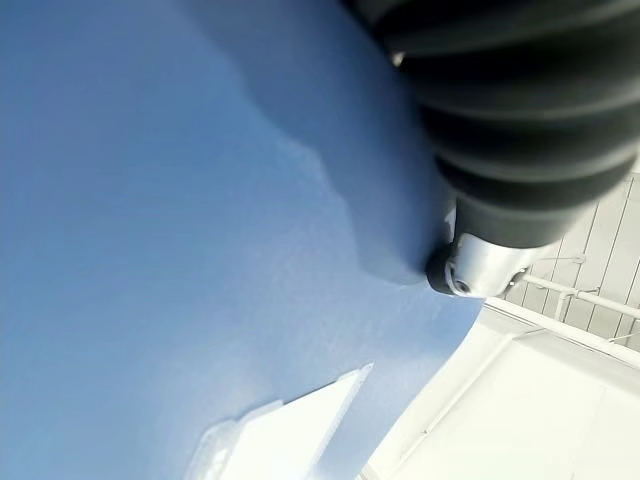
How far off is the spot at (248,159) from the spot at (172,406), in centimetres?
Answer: 7.1
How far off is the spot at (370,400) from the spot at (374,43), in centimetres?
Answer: 12.5
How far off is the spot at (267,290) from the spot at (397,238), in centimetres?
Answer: 4.3
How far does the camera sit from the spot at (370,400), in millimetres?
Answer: 134
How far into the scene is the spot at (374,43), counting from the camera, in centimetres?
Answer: 6.1
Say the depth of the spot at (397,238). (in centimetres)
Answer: 10.0
